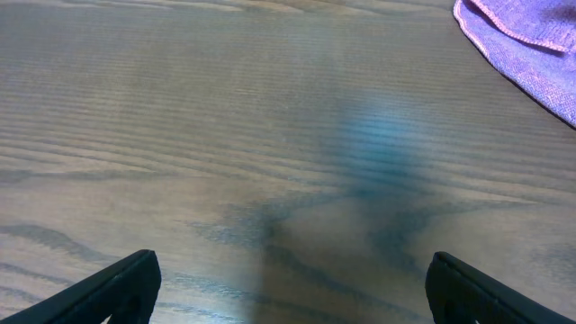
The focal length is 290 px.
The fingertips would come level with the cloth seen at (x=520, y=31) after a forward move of 19.9 centimeters.
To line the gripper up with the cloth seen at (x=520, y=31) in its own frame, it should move 19.6 centimeters to the right and 6.4 centimeters up.
